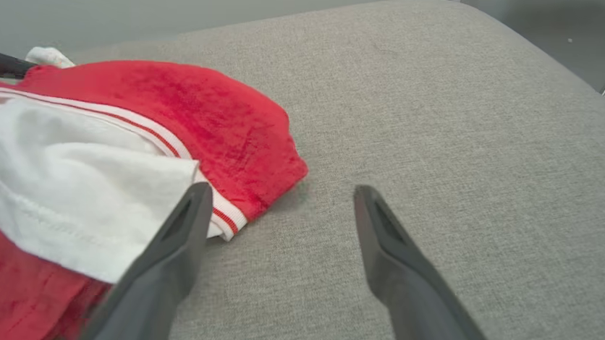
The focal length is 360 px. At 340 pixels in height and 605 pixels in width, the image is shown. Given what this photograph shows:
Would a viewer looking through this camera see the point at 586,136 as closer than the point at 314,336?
No

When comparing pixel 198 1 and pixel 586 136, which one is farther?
pixel 198 1

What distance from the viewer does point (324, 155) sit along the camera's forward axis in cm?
23.3

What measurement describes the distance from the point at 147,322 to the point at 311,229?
138 millimetres

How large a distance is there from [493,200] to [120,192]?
0.645ft

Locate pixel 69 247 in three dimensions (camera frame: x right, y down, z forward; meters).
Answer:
(-0.091, 0.031, 0.131)

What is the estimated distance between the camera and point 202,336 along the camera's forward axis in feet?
0.529

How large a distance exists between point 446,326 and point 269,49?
12.31 inches

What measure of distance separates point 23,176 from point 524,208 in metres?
0.247

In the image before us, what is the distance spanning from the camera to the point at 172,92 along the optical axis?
0.189m

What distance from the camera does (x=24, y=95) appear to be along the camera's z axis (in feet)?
0.518

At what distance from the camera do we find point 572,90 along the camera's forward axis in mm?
290

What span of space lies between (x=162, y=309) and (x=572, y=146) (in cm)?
27.0

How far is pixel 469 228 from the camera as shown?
7.80 inches

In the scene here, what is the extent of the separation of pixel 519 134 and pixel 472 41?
5.34 inches

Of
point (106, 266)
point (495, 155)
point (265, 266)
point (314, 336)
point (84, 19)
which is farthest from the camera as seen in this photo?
point (84, 19)

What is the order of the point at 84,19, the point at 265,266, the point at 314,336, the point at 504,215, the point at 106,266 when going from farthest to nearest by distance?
the point at 84,19, the point at 504,215, the point at 265,266, the point at 314,336, the point at 106,266

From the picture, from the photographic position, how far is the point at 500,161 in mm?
231

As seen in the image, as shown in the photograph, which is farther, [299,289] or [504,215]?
[504,215]

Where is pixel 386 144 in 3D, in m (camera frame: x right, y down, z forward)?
(0.055, -0.017, 0.241)

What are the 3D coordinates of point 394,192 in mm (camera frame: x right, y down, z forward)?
(53, 13, 214)

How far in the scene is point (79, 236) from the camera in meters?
0.133

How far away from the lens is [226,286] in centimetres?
17.6
